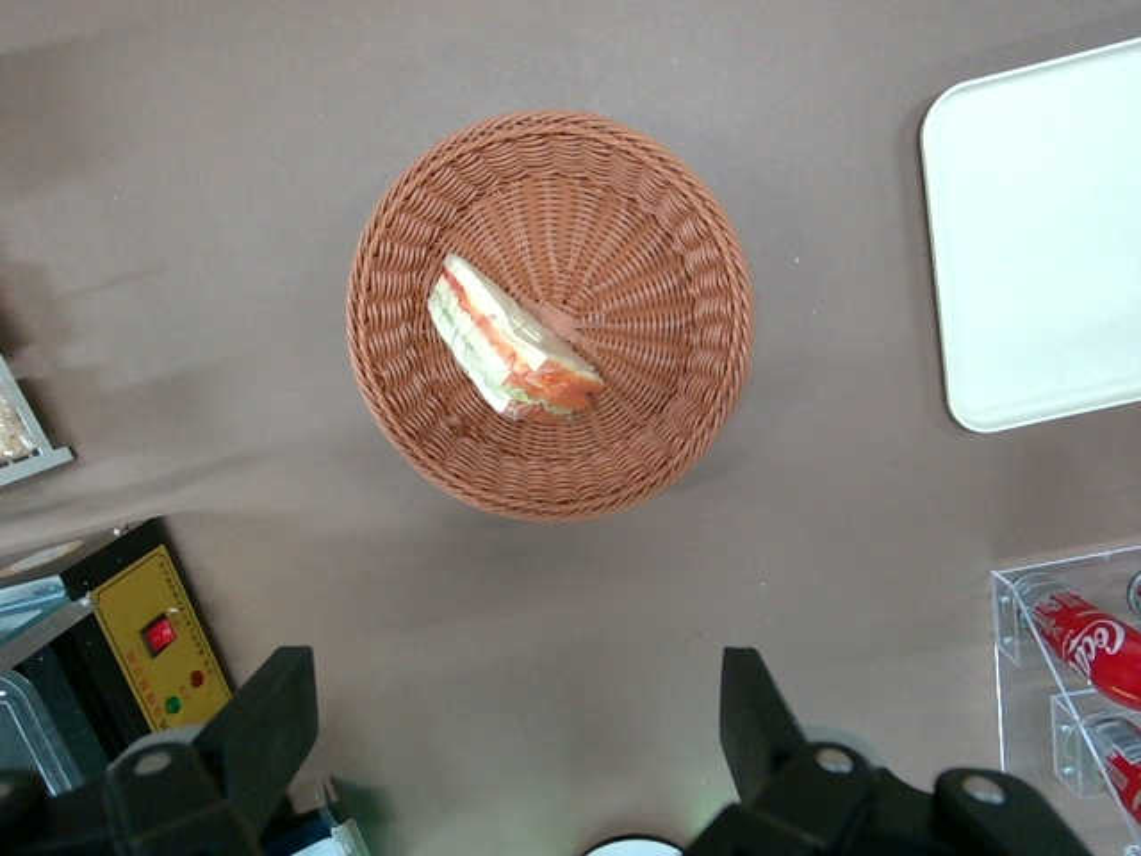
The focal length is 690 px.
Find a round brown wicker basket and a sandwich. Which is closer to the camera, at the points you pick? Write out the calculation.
Round brown wicker basket: at (676, 288), depth ≈ 52.7 cm
Sandwich: at (514, 341), depth ≈ 44.3 cm
Comparison: 44.3 < 52.7
Closer: sandwich
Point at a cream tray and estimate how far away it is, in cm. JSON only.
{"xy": [1043, 234], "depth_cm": 52.4}
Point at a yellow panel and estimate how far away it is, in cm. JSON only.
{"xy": [159, 642], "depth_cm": 56.0}
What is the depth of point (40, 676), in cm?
46.5
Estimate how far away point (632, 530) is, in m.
0.59
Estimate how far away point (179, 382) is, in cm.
57.3
